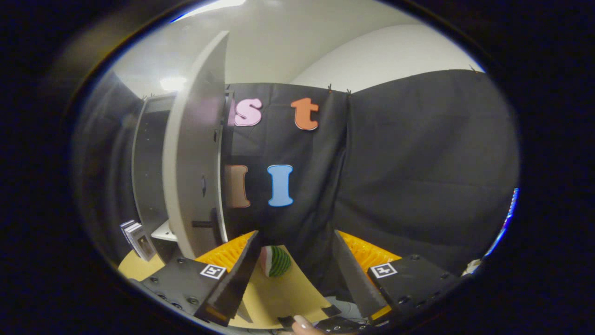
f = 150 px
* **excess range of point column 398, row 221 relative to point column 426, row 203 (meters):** 0.10
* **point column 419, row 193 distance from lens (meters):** 0.48
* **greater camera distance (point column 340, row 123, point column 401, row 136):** point column 340, row 123
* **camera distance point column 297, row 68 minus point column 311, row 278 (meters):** 0.45
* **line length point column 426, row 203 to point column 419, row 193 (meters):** 0.06
